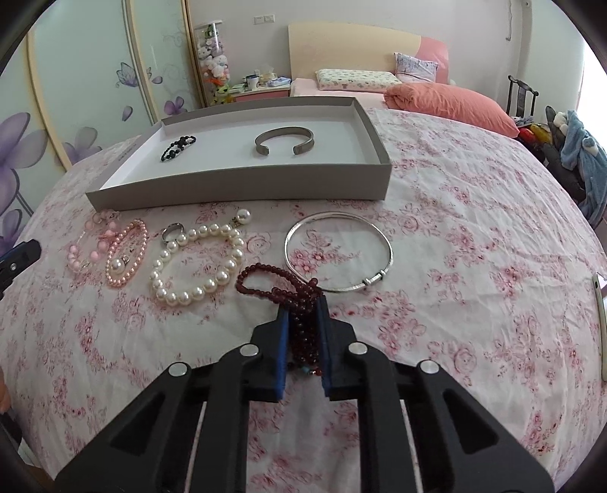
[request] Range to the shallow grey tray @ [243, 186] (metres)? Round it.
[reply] I'd estimate 0.18 metres.
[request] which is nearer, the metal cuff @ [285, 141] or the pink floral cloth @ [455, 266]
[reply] The pink floral cloth, by the look of it.
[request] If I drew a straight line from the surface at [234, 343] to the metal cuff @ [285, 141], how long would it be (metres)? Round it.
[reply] They're about 0.22 metres apart.
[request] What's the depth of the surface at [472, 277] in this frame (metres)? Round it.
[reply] Approximately 0.13 metres.
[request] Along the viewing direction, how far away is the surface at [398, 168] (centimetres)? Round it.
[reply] 22 centimetres, roughly.
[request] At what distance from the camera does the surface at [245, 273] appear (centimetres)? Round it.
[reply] 14 centimetres, roughly.
